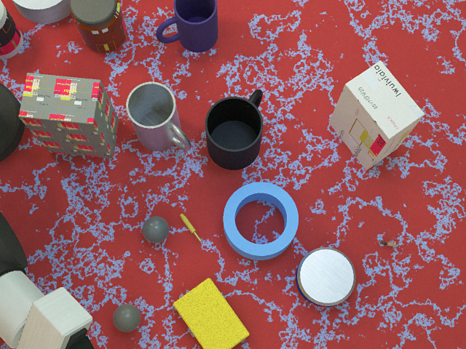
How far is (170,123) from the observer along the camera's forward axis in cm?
98.7

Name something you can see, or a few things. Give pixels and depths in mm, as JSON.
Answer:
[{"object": "can", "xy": [325, 277], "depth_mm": 993}]

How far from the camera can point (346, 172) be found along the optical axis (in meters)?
1.070

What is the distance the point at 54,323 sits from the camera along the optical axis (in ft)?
2.643

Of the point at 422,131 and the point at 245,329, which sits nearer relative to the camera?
the point at 245,329

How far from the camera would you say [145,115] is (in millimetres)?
1088

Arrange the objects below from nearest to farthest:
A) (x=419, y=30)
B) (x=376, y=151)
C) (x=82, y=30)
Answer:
1. (x=376, y=151)
2. (x=82, y=30)
3. (x=419, y=30)

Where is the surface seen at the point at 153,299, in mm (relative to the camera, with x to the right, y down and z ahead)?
(-117, 185, 1019)

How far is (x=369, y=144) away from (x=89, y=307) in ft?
1.550

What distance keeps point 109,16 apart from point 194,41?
13.9 cm

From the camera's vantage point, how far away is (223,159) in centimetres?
102.3

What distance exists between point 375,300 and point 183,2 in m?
0.539

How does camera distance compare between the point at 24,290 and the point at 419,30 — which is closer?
the point at 24,290

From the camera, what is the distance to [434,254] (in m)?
1.037

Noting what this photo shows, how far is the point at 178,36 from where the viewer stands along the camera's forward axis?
3.598 feet

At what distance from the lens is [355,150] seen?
1058 mm

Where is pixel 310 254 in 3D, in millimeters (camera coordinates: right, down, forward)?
(113, 116, 1002)

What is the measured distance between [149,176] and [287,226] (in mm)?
231
